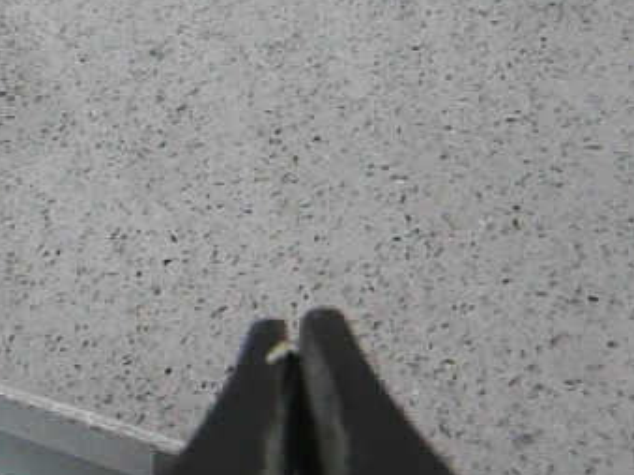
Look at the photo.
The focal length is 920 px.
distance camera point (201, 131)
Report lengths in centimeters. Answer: 33.2 cm.
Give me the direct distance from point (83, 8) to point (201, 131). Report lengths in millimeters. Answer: 101 mm.
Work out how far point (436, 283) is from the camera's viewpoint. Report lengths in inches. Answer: 10.9 in.
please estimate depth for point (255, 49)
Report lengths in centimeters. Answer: 35.2 cm.
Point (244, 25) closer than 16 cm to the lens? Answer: No.
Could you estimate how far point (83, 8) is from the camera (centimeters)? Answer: 38.8 cm.
